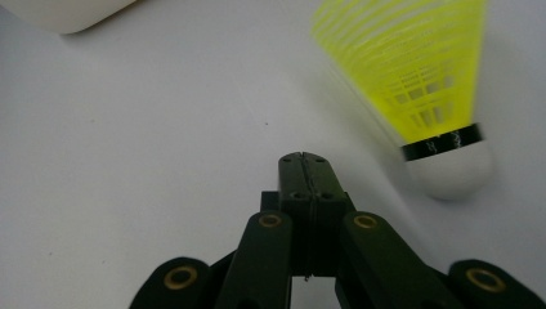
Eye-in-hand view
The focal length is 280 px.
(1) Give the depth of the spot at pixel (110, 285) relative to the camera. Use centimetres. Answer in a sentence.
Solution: Seen from the camera, the spot at pixel (110, 285) lies at a depth of 12.8 centimetres.
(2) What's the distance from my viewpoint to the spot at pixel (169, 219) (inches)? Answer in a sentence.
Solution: The camera sees the spot at pixel (169, 219) at a depth of 5.2 inches.
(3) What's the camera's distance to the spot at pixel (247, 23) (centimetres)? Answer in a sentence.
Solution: The spot at pixel (247, 23) lies at roughly 16.3 centimetres from the camera.
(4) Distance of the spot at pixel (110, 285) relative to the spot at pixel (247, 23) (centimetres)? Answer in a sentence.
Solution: The 3D distance between the spot at pixel (247, 23) and the spot at pixel (110, 285) comes to 15.4 centimetres.
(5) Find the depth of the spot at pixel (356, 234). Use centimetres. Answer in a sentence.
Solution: The distance from the camera to the spot at pixel (356, 234) is 6.4 centimetres.
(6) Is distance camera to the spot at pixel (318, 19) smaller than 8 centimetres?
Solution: no
